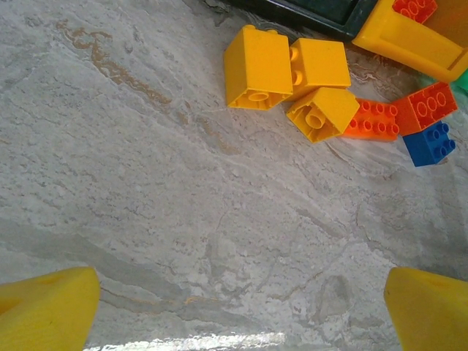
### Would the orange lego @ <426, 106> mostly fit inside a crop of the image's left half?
No.

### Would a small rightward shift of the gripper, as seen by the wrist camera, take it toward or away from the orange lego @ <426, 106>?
Toward.

